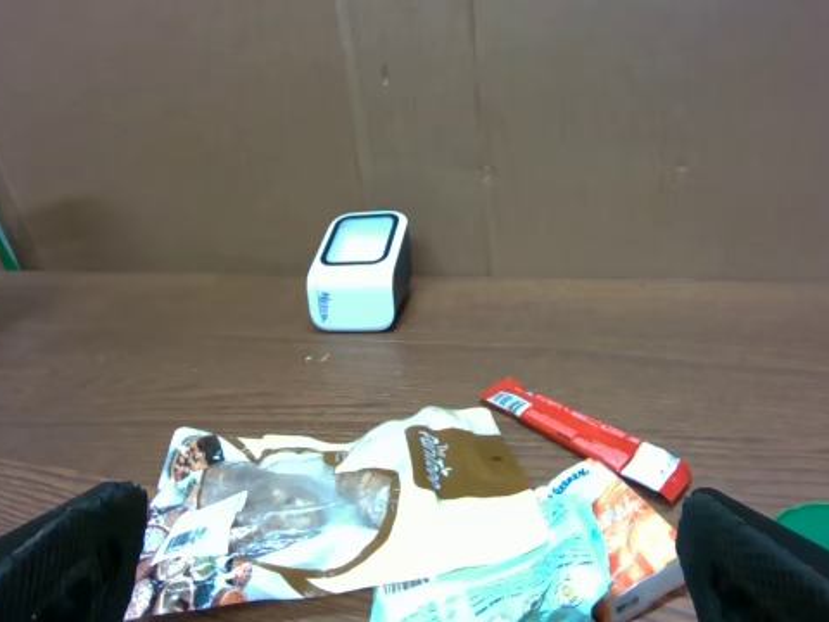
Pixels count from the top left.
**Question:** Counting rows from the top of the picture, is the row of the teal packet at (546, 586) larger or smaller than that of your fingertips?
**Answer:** larger

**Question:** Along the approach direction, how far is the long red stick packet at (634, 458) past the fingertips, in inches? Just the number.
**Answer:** 8.0

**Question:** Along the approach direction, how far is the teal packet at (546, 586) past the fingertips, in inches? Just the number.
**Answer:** 3.8

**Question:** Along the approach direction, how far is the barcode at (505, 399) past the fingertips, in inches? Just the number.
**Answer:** 11.2

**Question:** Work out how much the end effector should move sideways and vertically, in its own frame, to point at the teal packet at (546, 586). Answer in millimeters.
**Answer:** right 57, down 138

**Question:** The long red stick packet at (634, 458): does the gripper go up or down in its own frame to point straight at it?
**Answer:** down

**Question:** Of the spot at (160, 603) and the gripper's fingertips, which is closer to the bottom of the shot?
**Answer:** the spot at (160, 603)

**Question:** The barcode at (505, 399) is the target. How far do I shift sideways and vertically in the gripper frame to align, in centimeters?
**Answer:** right 6.7, down 16.7

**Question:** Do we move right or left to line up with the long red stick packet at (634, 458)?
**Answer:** right

